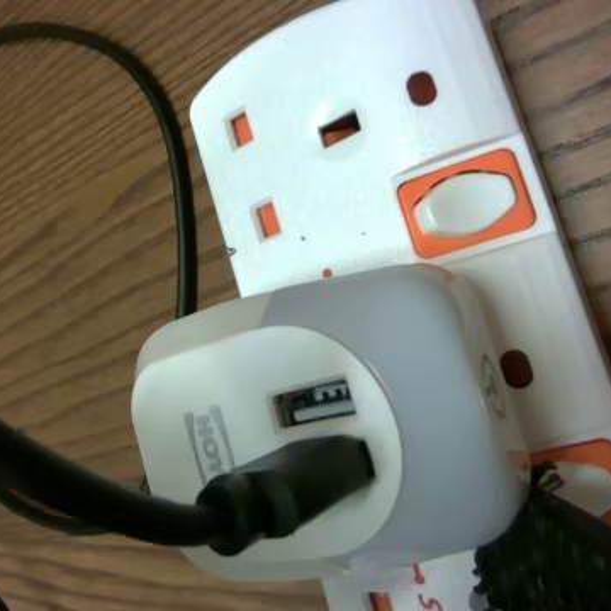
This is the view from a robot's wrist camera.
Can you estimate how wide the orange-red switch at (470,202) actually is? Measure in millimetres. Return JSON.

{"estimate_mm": 21}

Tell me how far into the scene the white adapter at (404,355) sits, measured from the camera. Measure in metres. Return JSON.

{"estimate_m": 0.077}

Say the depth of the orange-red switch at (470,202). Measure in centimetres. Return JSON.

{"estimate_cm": 10.1}

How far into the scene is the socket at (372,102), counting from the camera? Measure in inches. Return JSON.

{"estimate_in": 4.2}

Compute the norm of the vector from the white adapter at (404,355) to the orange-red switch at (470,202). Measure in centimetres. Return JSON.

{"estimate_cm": 4.1}

